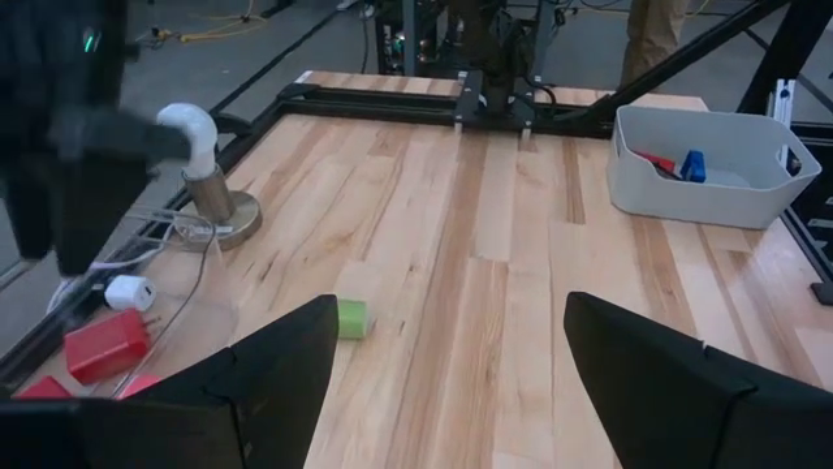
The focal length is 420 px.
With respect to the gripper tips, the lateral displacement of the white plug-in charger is 29.0 cm to the left.
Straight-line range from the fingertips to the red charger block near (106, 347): 38.2 cm.
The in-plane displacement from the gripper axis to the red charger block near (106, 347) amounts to 28.1 cm to the left and 15.5 cm down.
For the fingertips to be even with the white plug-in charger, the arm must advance 26.6 cm.
